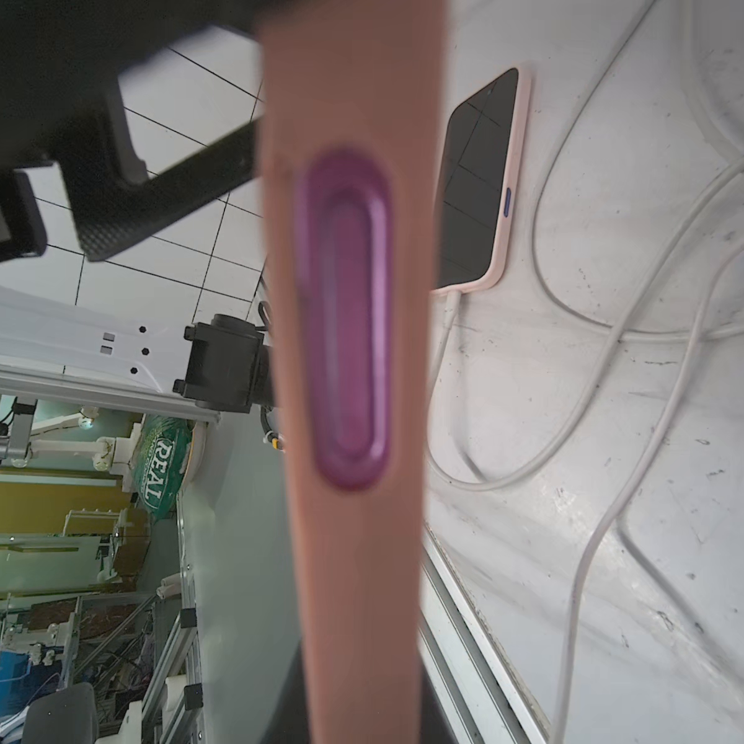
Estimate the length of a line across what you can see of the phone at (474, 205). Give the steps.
True size ≈ 15.2 cm
Edges: (462, 291), (492, 80)
Size in pixels = √((492 - 462)² + (291 - 80)²) = 213 px
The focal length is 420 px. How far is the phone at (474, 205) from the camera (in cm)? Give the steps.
Distance = focal length · true size / size in pixels = 420 · 15.2 / 213 = 30.0 cm
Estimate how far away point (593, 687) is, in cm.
19.7
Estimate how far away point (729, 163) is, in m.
0.188
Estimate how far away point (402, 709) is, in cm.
4.9
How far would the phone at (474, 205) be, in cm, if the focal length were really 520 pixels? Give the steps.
Distance = focal length · true size / size in pixels = 520 · 15.2 / 213 = 37.1 cm
